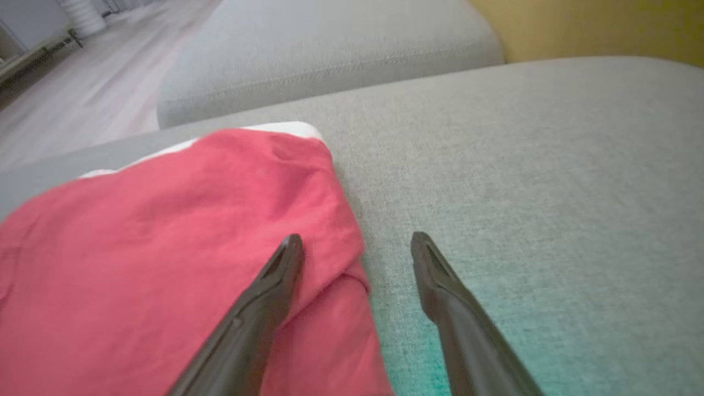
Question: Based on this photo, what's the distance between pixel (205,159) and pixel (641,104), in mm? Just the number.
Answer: 295

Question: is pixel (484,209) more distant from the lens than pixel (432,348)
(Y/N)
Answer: Y

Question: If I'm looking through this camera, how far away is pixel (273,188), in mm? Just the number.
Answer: 122

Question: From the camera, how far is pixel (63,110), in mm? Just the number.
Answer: 1299

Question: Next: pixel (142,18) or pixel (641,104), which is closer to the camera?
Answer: pixel (641,104)

